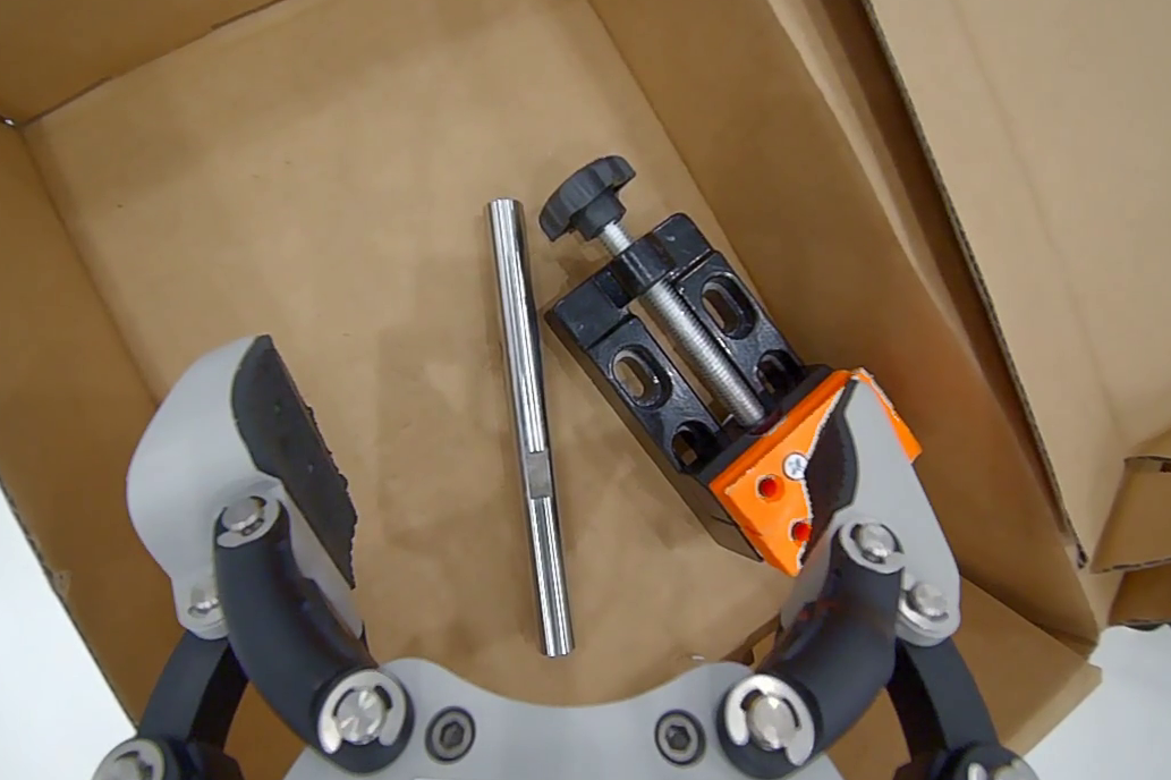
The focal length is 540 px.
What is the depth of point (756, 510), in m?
0.15
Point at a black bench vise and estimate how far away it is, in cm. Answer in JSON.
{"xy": [672, 349], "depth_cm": 18.5}
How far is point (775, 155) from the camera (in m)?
0.17
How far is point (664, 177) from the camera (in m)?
0.21
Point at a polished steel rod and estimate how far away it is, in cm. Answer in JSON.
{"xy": [531, 416], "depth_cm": 17.8}
